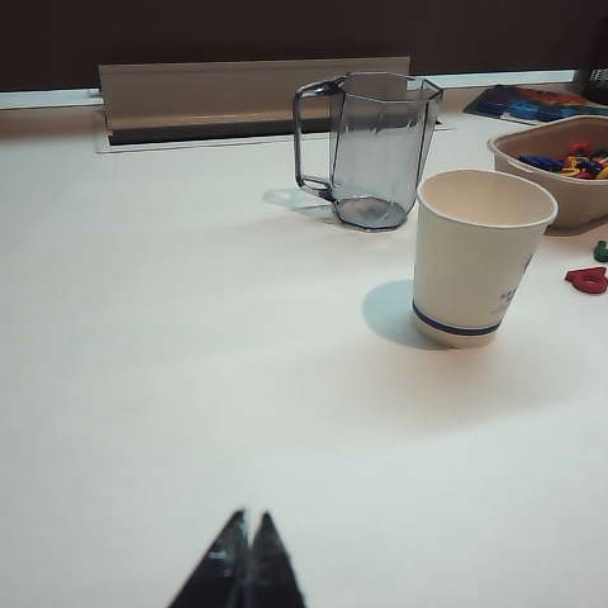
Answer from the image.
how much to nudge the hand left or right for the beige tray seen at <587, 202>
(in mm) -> right by 222
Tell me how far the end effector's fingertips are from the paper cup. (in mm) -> 230
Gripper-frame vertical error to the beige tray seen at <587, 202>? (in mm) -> down by 66
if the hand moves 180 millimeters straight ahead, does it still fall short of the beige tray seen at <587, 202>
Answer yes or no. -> yes
